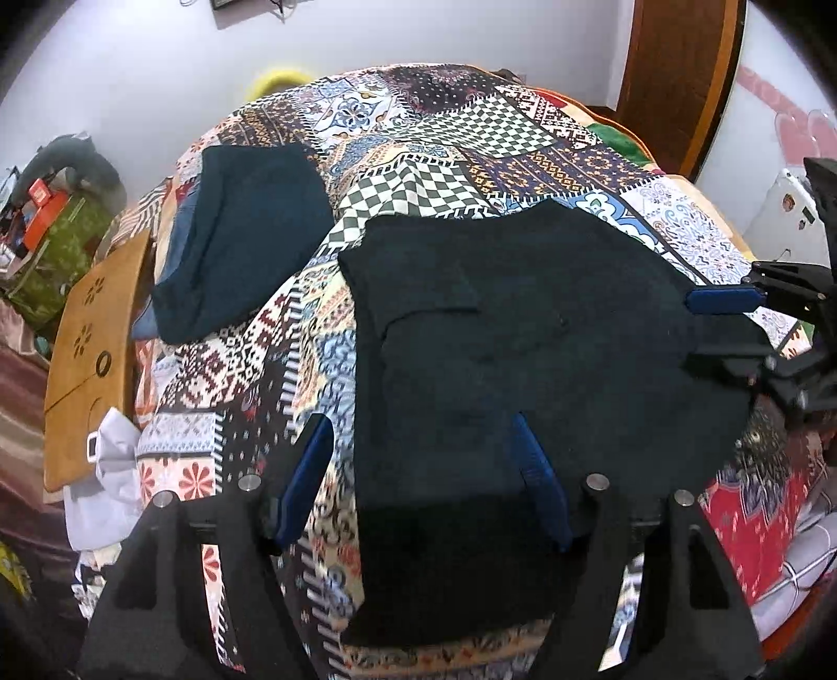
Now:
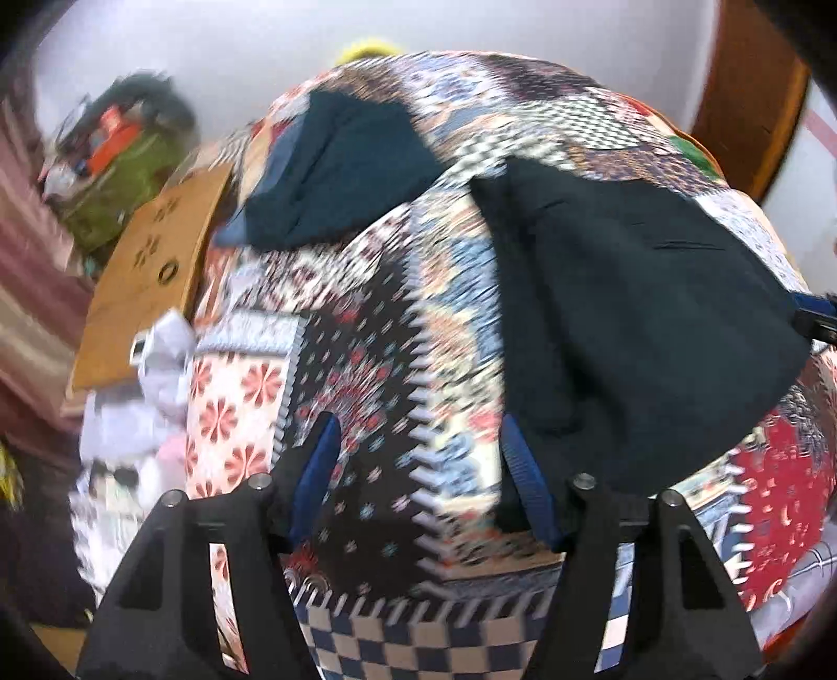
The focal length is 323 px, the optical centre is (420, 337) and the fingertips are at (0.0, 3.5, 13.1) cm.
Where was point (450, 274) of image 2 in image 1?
[320, 382]
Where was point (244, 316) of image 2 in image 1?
[168, 417]
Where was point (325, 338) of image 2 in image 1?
[238, 436]
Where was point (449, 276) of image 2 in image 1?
[319, 385]
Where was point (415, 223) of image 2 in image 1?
[295, 308]
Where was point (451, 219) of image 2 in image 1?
[325, 305]
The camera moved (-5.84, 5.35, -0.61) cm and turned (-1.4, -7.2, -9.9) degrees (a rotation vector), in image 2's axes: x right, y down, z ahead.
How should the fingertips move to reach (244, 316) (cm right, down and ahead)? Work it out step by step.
Match in image 1: (168, 417)
Lens distortion: too large to triangulate
Depth ≈ 28.3 cm
Right of the camera ≈ -17.3 cm
Down from the camera ≈ -2.1 cm
Offset = (right, down, depth) - fingertips = (-17.3, -2.1, 28.3) - (0.0, 3.5, 13.1) = (-17.3, -5.6, 15.2) cm
Between the fingers? no
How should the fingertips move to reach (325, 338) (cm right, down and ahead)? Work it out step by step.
Match in image 1: (238, 436)
Lens distortion: too large to triangulate
Depth ≈ 26.6 cm
Right of the camera ≈ -8.1 cm
Down from the camera ≈ 0.1 cm
Offset = (right, down, depth) - fingertips = (-8.1, 0.1, 26.6) - (0.0, 3.5, 13.1) = (-8.1, -3.4, 13.5) cm
Between the fingers? no
